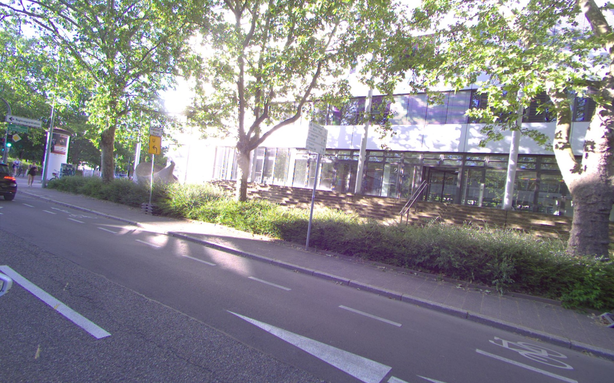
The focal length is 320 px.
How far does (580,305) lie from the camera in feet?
20.2

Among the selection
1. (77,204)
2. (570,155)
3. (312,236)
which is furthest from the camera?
(77,204)

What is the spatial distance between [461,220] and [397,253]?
294 inches

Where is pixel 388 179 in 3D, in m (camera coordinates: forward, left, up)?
(22.44, -5.70, 1.39)

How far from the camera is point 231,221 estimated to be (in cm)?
1119

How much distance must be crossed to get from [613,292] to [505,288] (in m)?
1.76

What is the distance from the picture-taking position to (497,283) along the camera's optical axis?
6.89m

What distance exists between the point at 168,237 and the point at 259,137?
19.1 ft

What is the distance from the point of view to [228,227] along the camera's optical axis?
11.2 m

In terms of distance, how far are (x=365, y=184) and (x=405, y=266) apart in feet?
48.8

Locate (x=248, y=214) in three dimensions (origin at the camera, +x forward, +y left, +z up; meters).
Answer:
(11.14, 2.12, -0.50)

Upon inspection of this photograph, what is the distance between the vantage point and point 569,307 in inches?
243

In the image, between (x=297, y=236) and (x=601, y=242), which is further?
(x=297, y=236)

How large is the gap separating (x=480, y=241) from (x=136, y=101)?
21156 millimetres

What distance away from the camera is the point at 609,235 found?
6576 millimetres

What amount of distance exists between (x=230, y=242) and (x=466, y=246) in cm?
629

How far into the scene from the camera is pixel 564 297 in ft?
20.9

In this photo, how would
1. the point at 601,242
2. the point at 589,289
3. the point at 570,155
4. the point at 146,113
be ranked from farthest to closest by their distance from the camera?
the point at 146,113 > the point at 570,155 > the point at 601,242 > the point at 589,289

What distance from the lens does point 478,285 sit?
7.07 m

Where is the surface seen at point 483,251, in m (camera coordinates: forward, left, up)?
(7.48, -4.15, -1.18)

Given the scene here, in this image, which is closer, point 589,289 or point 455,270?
point 589,289

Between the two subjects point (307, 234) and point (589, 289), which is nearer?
point (589, 289)

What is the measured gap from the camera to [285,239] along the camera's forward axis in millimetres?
10092
